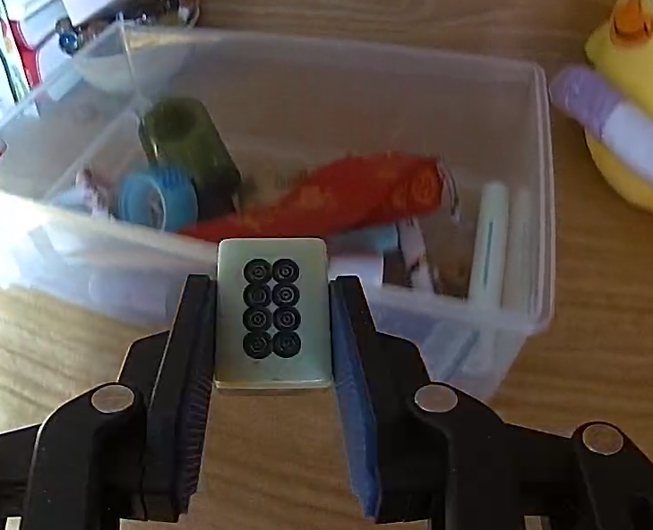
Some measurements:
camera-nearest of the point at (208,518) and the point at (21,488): The point at (21,488)
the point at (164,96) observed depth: 34.0 centimeters
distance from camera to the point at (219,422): 22.2 centimeters
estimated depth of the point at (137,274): 21.1 centimeters
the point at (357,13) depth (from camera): 37.2 centimeters
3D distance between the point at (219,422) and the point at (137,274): 7.0 centimeters
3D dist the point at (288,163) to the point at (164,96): 9.8 centimeters
